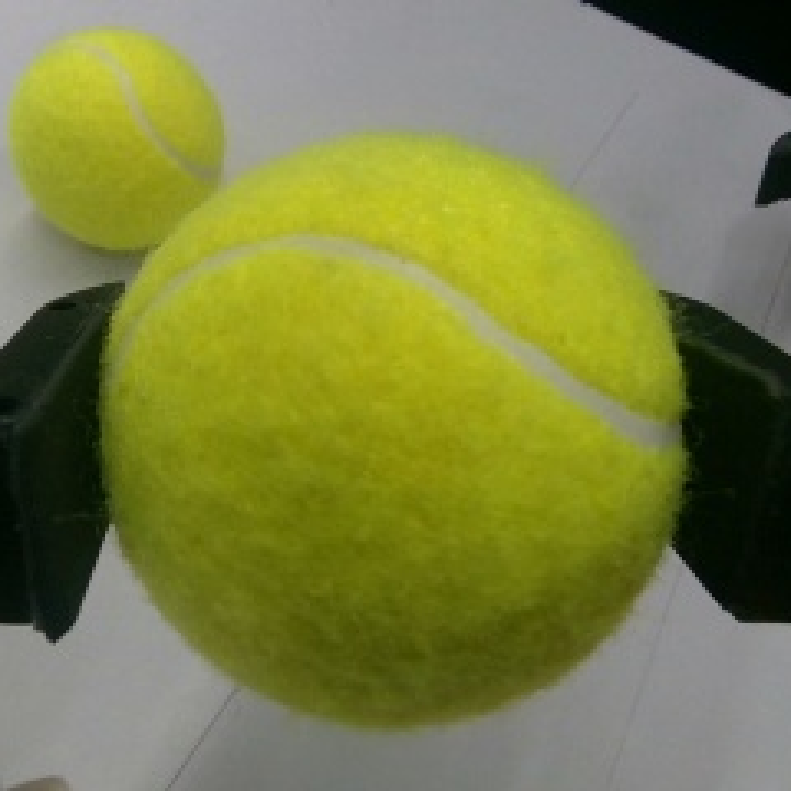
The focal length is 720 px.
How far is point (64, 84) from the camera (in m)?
0.198
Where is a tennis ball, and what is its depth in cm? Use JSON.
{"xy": [117, 136], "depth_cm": 19.9}
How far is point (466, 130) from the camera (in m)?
0.318
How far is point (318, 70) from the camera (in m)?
0.323
